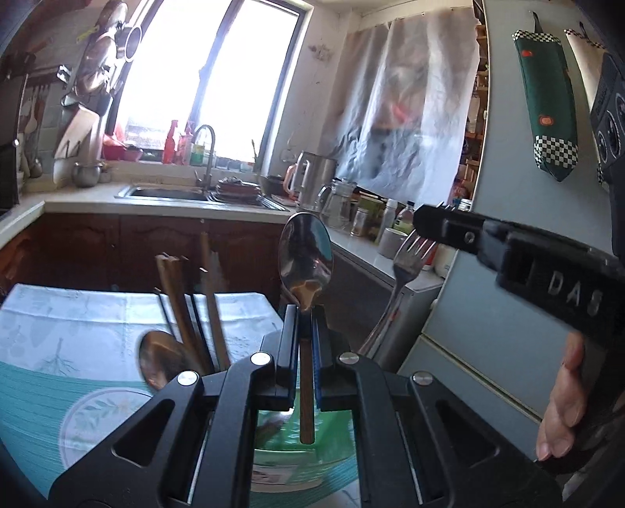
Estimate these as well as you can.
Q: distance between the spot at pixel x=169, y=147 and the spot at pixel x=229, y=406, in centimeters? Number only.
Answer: 148.4
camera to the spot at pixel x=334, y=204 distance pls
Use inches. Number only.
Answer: 40.4
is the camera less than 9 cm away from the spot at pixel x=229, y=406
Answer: yes
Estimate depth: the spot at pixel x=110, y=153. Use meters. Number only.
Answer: 0.936
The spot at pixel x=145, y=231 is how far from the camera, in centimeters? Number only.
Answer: 74.0
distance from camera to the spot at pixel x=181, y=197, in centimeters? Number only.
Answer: 104.7
